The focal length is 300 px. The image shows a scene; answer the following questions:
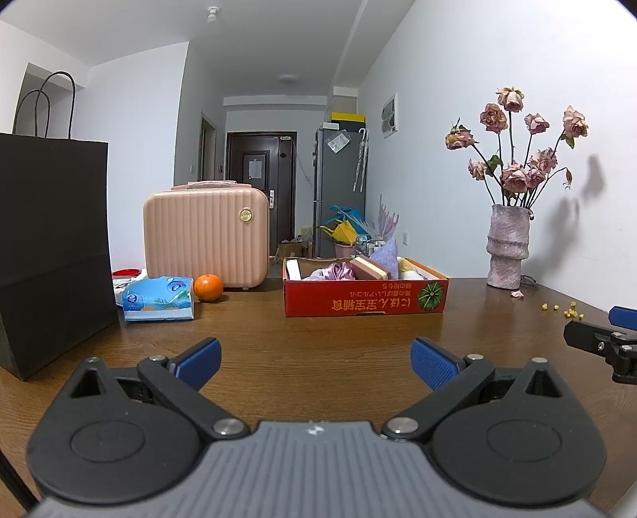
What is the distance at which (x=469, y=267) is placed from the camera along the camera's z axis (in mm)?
1319

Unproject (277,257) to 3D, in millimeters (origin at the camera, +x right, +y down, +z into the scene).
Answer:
(-623, -144, 4637)

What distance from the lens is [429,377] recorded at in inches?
4.59

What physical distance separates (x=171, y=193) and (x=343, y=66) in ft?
10.665

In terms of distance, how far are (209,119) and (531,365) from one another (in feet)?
14.291

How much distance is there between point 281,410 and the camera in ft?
0.942

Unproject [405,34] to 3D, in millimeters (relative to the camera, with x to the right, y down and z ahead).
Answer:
(707, -1864, 1778)

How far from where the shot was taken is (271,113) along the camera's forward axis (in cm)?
453.0

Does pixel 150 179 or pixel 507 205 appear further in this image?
pixel 150 179

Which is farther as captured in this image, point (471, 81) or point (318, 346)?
point (471, 81)

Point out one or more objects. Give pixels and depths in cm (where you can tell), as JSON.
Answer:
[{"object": "round orange", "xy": [208, 288], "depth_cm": 59.5}, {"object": "broad wooden table", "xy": [319, 339], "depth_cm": 46.0}, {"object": "tall matte black paper bag", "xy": [52, 247]}, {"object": "crinkly blue tissue pack", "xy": [157, 299], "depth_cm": 47.3}, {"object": "ribbed pink hard-shell case", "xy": [205, 237], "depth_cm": 64.7}, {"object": "shallow red cardboard box", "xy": [364, 303], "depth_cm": 55.4}]

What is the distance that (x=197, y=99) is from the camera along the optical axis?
2.914 metres

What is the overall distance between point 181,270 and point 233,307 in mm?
183

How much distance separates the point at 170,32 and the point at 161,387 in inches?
131.83

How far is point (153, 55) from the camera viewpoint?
87.65 inches

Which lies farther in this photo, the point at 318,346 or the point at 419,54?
the point at 419,54

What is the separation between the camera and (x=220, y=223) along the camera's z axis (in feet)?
2.117

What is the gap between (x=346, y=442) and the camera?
54 millimetres
